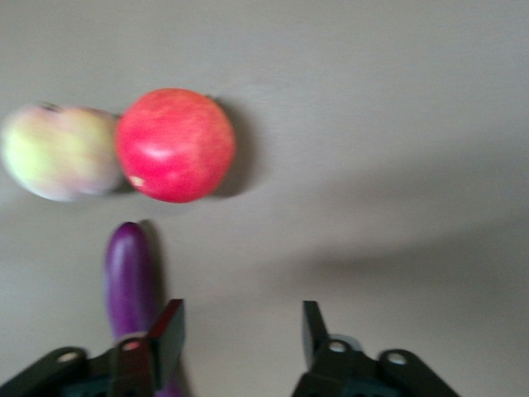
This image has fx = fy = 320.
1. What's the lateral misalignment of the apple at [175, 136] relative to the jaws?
Left by 4 cm.
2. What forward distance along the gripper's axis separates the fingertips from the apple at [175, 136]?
~4 cm.
